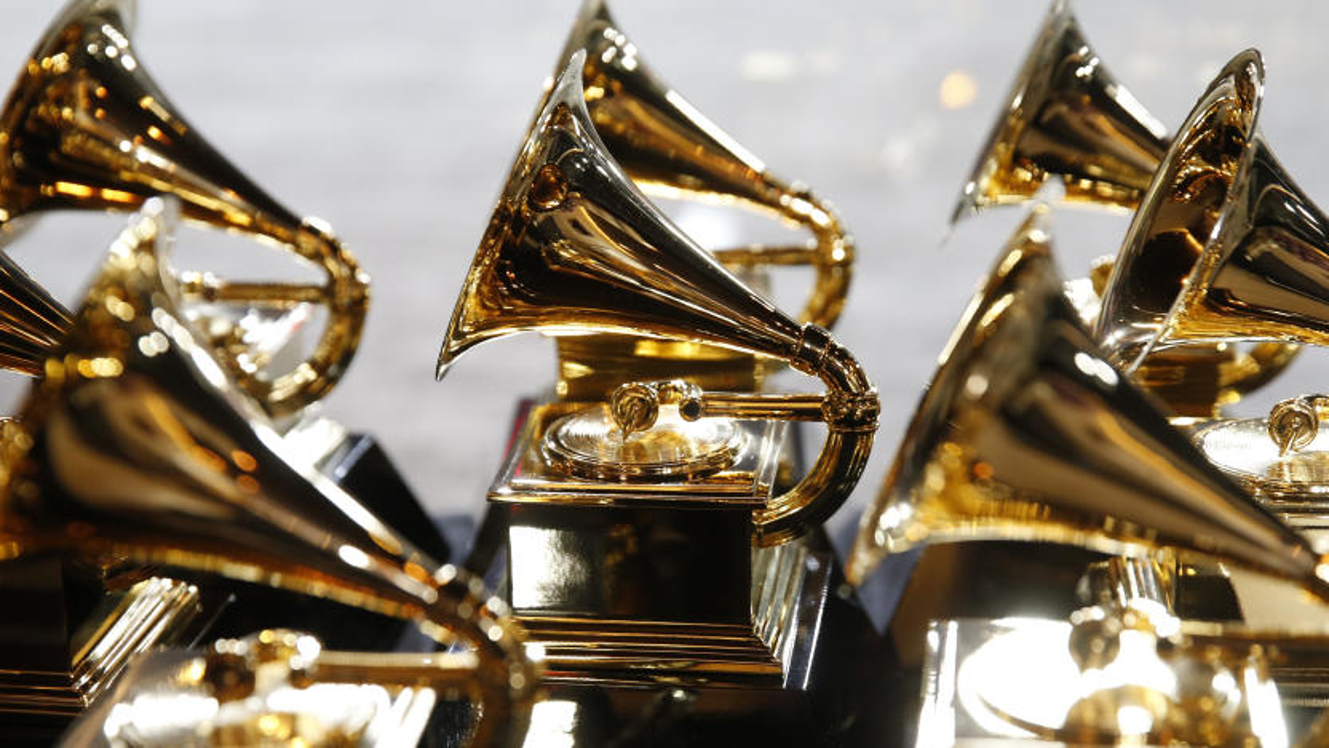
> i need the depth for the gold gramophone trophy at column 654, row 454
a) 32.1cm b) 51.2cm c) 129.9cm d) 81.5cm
d
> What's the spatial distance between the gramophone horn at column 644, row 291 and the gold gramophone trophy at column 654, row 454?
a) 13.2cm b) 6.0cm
b
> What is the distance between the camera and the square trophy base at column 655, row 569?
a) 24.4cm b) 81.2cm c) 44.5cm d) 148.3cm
b
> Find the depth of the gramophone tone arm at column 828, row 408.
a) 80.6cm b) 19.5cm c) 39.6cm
a
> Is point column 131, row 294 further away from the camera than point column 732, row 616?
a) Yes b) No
b
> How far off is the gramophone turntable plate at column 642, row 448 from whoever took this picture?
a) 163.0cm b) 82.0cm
b
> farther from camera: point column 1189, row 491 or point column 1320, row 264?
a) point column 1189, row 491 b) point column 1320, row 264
b
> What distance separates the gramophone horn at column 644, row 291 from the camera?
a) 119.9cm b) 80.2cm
b
